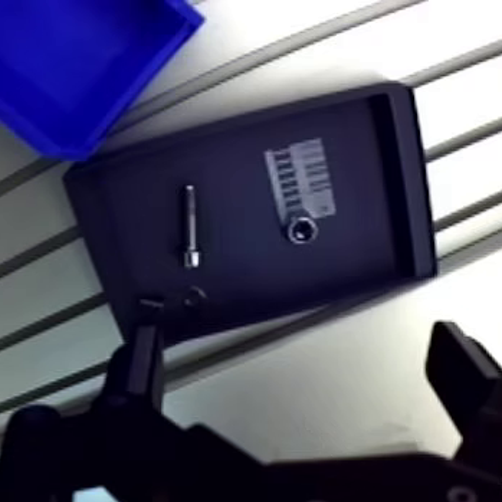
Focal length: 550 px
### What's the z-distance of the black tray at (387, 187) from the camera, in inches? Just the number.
13.1

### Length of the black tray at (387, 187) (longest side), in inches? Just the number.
8.3

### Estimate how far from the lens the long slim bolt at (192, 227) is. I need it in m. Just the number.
0.338

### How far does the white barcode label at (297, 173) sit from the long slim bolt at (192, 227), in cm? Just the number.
7.3

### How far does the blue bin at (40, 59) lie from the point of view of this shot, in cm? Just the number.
30.7

